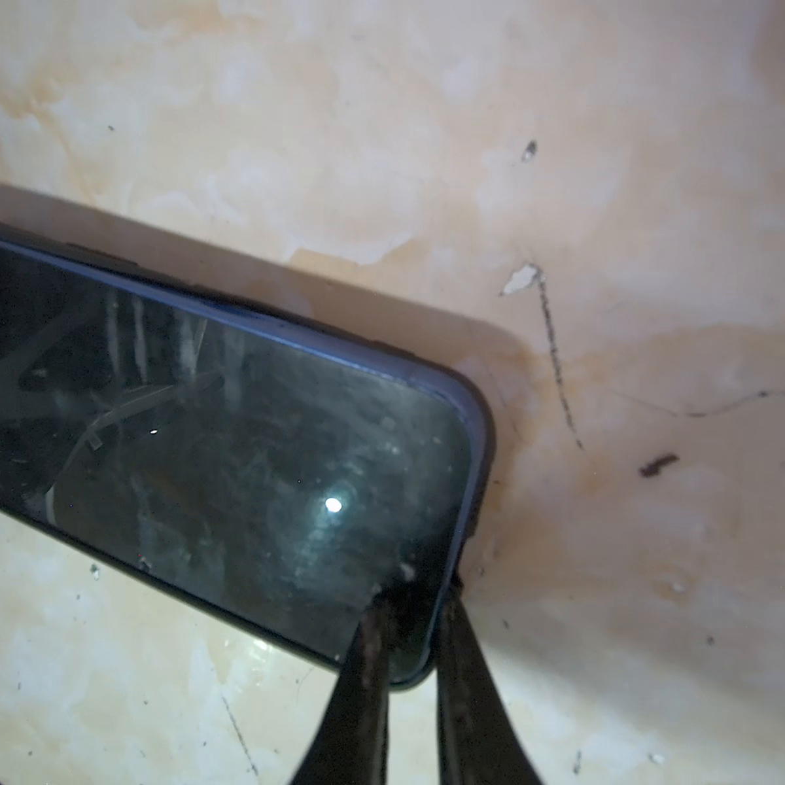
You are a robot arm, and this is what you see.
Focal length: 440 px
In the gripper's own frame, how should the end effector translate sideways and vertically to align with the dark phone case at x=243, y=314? 32 mm to the left / 57 mm up
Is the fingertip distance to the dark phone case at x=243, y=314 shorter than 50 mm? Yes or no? no
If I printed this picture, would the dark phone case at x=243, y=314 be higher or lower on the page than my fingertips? higher
